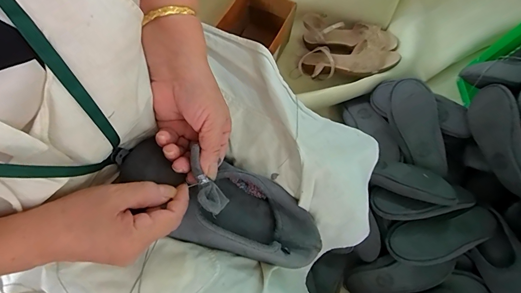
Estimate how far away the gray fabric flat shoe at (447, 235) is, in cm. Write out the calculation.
Opposite edges: (388, 250), (496, 226)
Actual size across the line of sight ≈ 23.9 cm
Size in the image = √((496 - 388)² + (250 - 226)²) = 111 px
Focal length ≈ 330 px
Depth = focal length · actual size / size in the image = 330 · 23.9 / 111 = 71.1 cm
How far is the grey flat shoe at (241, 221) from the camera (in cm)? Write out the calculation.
Opposite edges: (119, 172), (321, 242)
Actual size across the line of sight ≈ 23.7 cm
Size in the image = √((321 - 119)² + (242 - 172)²) = 214 px
Depth = focal length · actual size / size in the image = 330 · 23.7 / 214 = 36.5 cm
